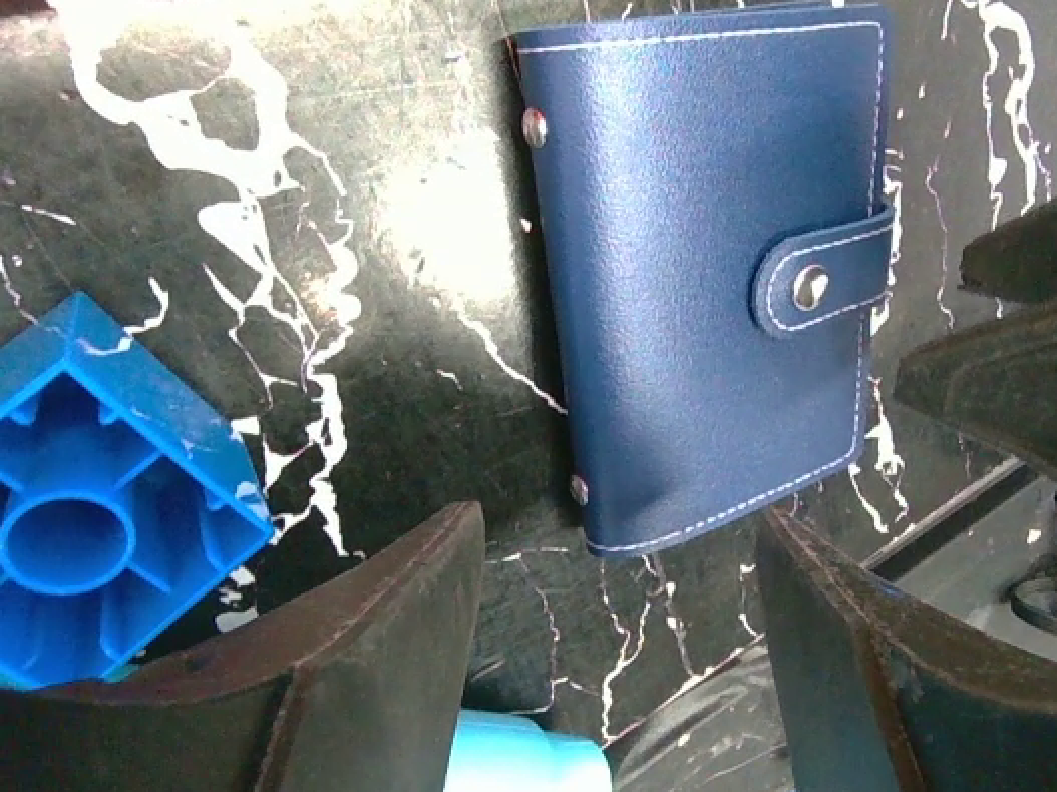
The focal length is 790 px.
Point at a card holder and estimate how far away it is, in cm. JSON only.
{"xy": [707, 145], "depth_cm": 14.2}
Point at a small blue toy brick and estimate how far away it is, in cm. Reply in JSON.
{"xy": [131, 500], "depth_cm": 9.4}
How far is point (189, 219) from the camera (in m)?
0.120
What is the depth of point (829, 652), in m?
0.097
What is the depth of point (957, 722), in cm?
6.0
